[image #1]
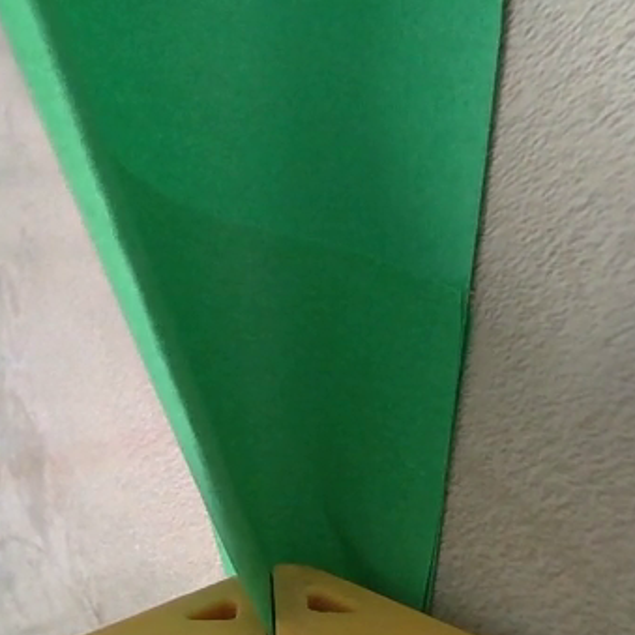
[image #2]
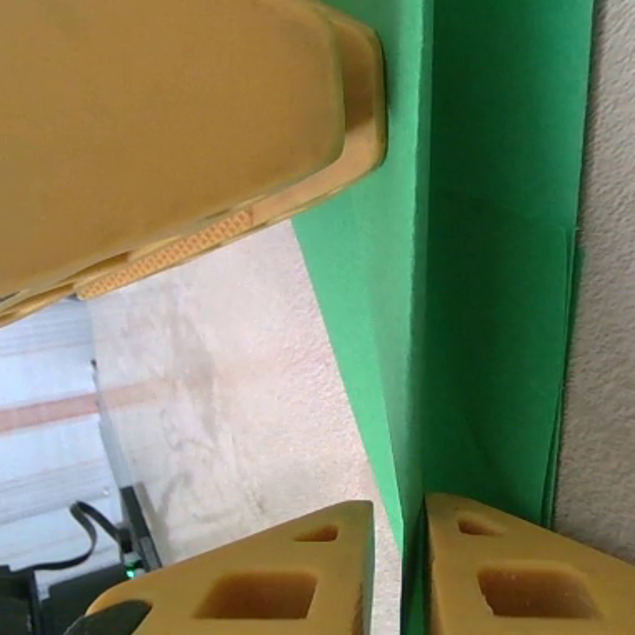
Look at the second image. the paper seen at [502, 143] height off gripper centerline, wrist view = Up by 2.1 inches.
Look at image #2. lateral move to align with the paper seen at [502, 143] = Right by 0.5 inches.
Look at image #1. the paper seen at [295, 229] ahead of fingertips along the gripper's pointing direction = 0.3 inches.
